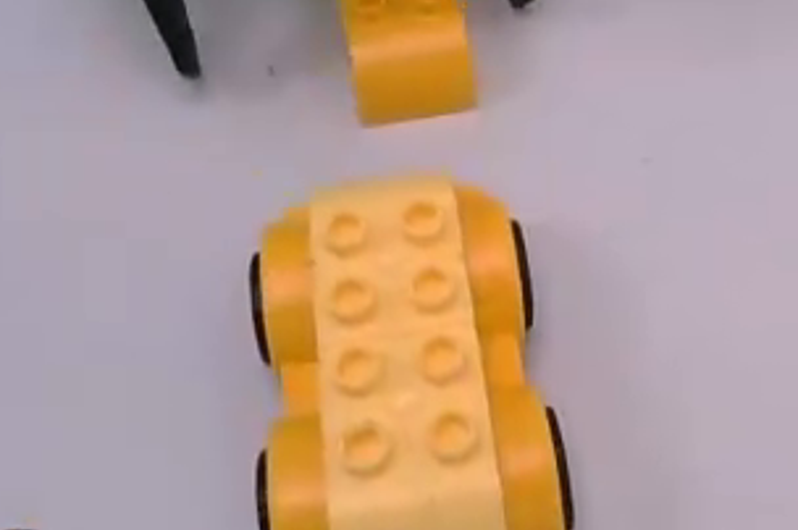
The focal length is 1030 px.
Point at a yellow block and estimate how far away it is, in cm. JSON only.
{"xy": [402, 11], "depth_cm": 27.6}
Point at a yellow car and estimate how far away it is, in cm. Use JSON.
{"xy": [408, 473], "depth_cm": 18.8}
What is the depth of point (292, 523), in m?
0.188
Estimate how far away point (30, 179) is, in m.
0.268
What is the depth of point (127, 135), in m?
0.277
